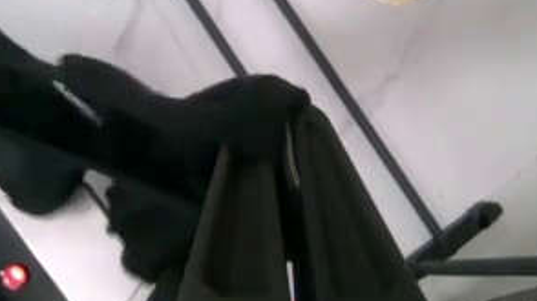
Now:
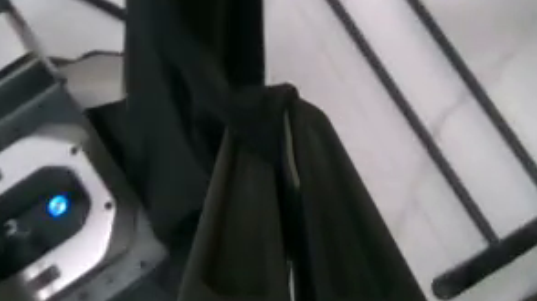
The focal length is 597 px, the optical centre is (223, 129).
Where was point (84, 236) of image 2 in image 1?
out of view
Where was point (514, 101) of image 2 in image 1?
[395, 126]
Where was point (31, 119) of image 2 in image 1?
out of view
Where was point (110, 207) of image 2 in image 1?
out of view
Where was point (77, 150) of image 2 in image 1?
out of view
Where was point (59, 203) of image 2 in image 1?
out of view
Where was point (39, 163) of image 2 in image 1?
out of view
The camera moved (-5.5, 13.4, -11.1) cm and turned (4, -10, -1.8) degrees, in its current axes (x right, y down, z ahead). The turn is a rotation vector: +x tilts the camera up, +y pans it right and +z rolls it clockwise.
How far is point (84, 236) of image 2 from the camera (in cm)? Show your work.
In image 1: out of view, so can't triangulate
Depth ≈ 53.8 cm
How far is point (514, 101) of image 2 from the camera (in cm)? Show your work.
In image 1: (395, 126)
Lens distortion: small
Without the rotation = (395, 126) rotated by (-4, 10, 1.8) degrees = (515, 177)
Shift in y = 177 - 101 = 76 px
Pixels from centre = 177 - 129 = 48 px
Depth = (focal length * move down - pixels from centre * move ahead) / shift = (597 * 13.4 - 48 * (-11.1)) / 76 = (7999.8 - (-532.8)) / 76 = 8532.6 / 76 = 112.3 cm
